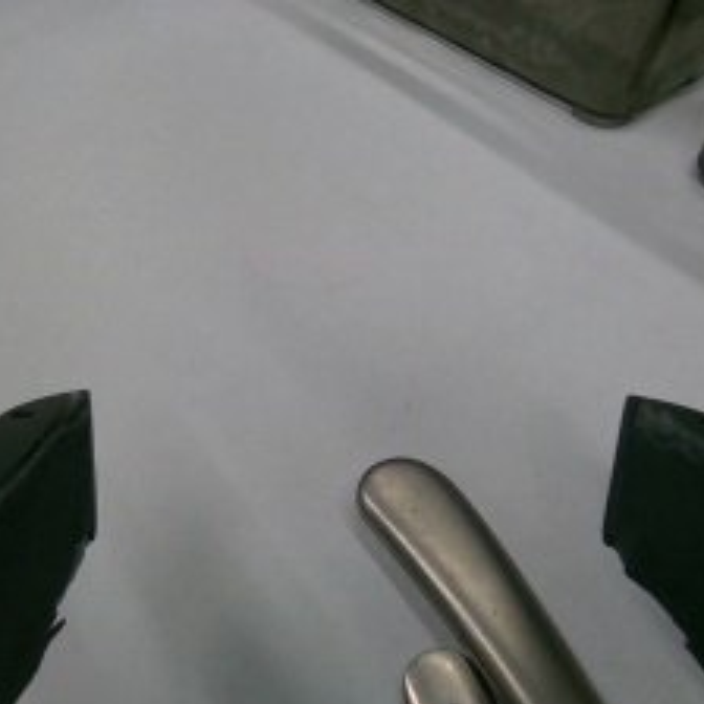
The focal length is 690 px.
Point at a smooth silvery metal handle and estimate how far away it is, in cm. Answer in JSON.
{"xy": [429, 526], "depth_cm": 12.4}
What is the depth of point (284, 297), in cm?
16.6
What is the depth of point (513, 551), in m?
0.12
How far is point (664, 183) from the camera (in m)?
0.18
